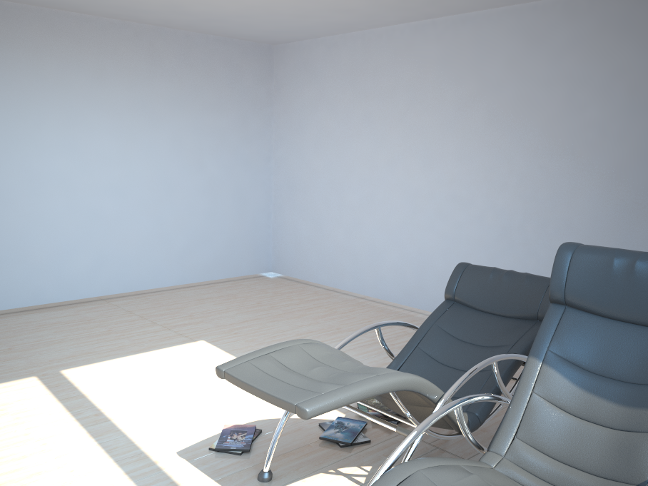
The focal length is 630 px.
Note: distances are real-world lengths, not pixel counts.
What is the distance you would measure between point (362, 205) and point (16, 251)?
3568mm

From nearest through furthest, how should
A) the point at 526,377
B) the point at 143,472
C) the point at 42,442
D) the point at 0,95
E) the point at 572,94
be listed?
the point at 526,377 < the point at 143,472 < the point at 42,442 < the point at 572,94 < the point at 0,95

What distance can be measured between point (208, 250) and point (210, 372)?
10.2ft

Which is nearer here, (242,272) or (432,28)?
(432,28)

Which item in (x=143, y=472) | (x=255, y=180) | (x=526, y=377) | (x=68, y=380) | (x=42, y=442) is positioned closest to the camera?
(x=526, y=377)

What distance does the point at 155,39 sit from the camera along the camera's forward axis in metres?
6.83

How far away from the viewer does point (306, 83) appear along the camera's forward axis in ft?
24.8

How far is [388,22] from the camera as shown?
6.36 meters

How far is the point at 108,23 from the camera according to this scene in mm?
6467

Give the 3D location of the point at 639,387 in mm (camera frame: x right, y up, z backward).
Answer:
(1228, -564, -2480)

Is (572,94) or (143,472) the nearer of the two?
(143,472)

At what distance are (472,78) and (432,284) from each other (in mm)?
2036

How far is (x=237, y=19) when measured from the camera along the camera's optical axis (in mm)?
6390

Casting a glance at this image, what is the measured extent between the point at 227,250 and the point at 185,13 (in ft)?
9.41

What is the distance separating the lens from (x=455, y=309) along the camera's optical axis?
12.8 feet

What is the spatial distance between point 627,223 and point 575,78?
1243 millimetres

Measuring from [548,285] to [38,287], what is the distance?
16.2 feet

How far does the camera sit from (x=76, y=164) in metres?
6.42

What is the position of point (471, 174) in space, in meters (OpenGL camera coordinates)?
(1.39, 0.65, -5.97)

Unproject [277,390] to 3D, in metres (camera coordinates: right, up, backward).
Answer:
(-0.19, -0.59, -2.56)

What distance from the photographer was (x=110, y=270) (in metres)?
6.82

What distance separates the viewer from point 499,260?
19.1 feet

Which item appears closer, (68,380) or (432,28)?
(68,380)
